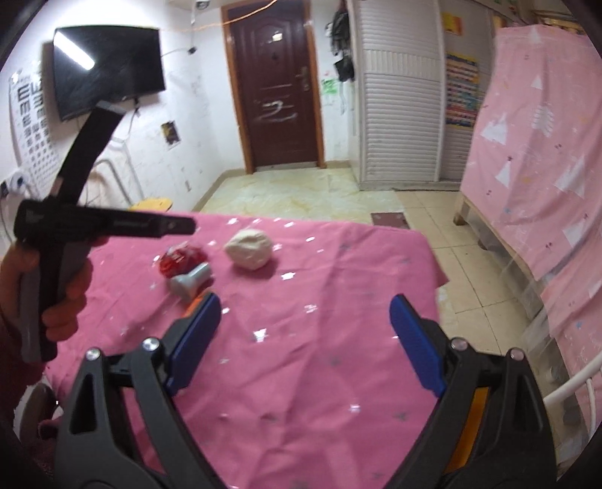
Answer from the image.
Query: Check whether the distance from the camera to the surface at 162,314 is below 4 inches. Write 1 for yes and 0 for no.
Result: 0
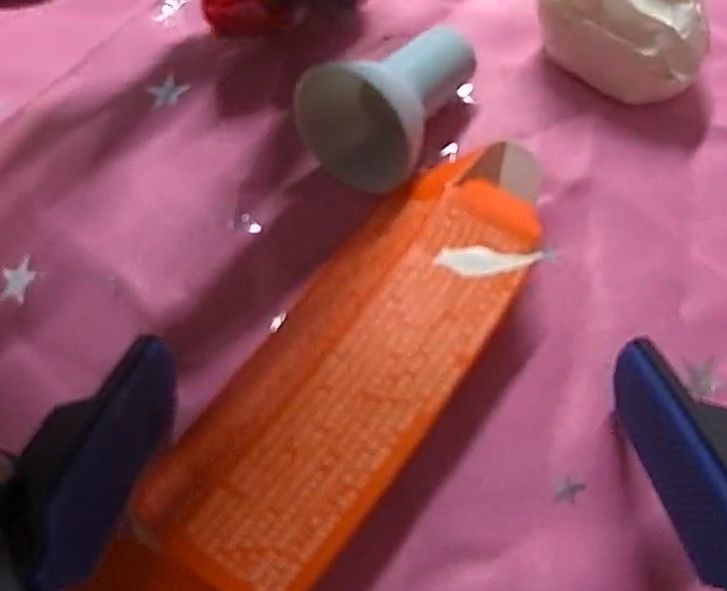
Query: Check whether the distance from the camera to the surface at 358,414 is below 9 inches. Write 1 for yes and 0 for no.
Result: 1
